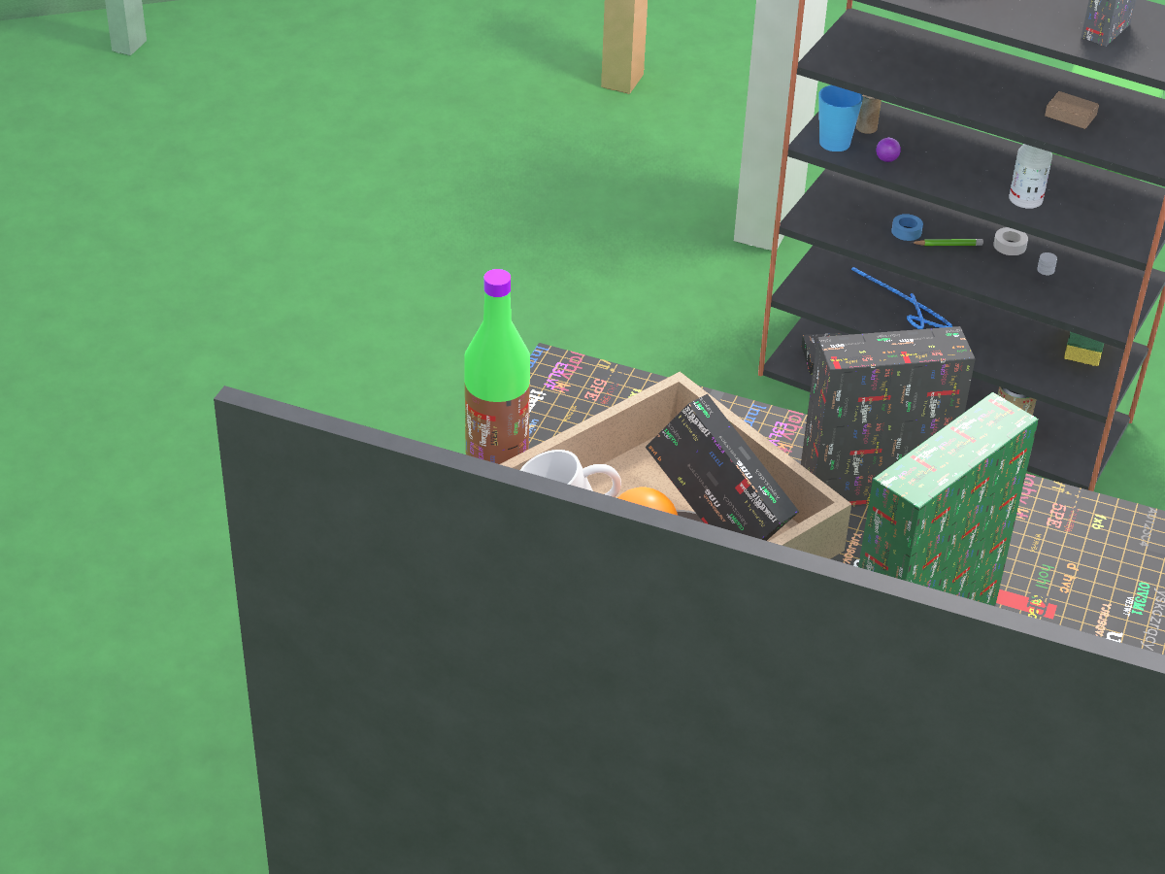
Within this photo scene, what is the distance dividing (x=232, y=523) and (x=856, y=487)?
839 millimetres

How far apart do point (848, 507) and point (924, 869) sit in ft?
1.926

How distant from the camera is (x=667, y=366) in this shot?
3.777m

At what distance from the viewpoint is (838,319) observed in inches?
142.36

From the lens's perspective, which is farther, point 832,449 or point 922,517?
point 832,449

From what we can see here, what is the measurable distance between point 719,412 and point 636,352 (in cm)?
143.2

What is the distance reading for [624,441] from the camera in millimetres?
2535

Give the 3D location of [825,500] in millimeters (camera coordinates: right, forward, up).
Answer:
(282, 2399, -74)

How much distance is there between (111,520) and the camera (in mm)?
3436

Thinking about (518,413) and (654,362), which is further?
(654,362)

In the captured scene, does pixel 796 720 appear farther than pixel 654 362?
No

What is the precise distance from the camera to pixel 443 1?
474.0 cm

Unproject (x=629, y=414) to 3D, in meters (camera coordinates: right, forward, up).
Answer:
(0.057, 2.511, 0.028)

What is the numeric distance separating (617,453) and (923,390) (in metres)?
0.389

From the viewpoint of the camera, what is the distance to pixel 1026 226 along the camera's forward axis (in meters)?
3.300

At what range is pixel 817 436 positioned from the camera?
2.419m

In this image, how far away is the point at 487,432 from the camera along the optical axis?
7.938ft
